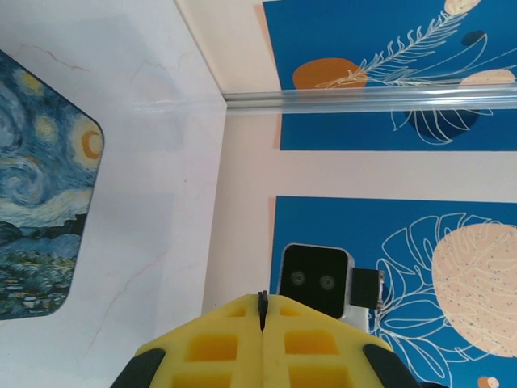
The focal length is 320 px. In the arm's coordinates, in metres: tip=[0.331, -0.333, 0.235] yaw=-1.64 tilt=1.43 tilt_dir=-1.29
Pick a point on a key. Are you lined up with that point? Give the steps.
Key: pixel (261, 301)
Spot straight below the gripper: left of the picture
Offset right in the picture: about -0.009 m (measured in the arm's xy plane; from this camera angle, the point appears right of the landing spot)
Offset up in the picture: about 0.007 m
Picture right, in the arm's axes = (cos(yaw), sin(yaw)) = (cos(-1.64), sin(-1.64)) = (-0.069, -0.998)
Picture up, in the arm's axes = (-sin(yaw), cos(yaw)) = (0.998, -0.069)
Move = offset right * picture right + offset up * picture up = -0.009 * (-0.069, -0.998) + 0.007 * (0.998, -0.069) = (0.008, 0.008) m
Goal = tip + move = (0.331, -0.333) + (0.008, 0.008) = (0.339, -0.325) m
Length of the move = sqrt(0.008^2 + 0.008^2) = 0.011 m
Lined up (within 0.02 m)? 0.011 < 0.02, so yes
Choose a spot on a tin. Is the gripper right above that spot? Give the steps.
Tin: pixel (39, 185)
Spot straight below the gripper: left of the picture
Offset right in the picture: about 0.066 m
Offset up in the picture: about 0.033 m
Picture right, in the arm's axes = (cos(yaw), sin(yaw)) = (cos(-1.64), sin(-1.64)) = (-0.069, -0.998)
Picture up, in the arm's axes = (-sin(yaw), cos(yaw)) = (0.998, -0.069)
Move = offset right * picture right + offset up * picture up = 0.066 * (-0.069, -0.998) + 0.033 * (0.998, -0.069) = (0.028, -0.068) m
Goal = tip + move = (0.331, -0.333) + (0.028, -0.068) = (0.359, -0.401) m
Length of the move = sqrt(0.028^2 + (-0.068)^2) = 0.074 m
Lined up (within 0.02 m)? 0.074 >= 0.02, so no
